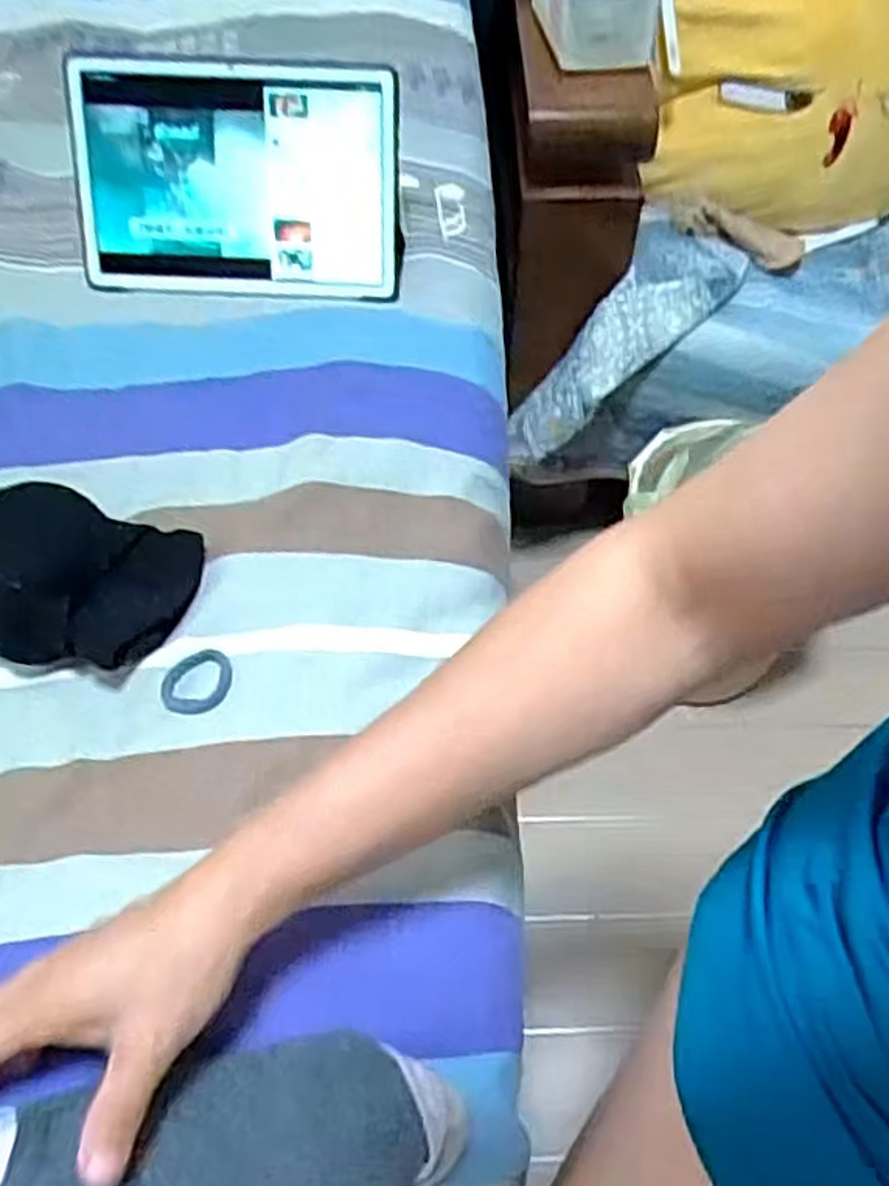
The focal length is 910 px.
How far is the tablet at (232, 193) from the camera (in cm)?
67.8
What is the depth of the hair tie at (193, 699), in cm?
50.7
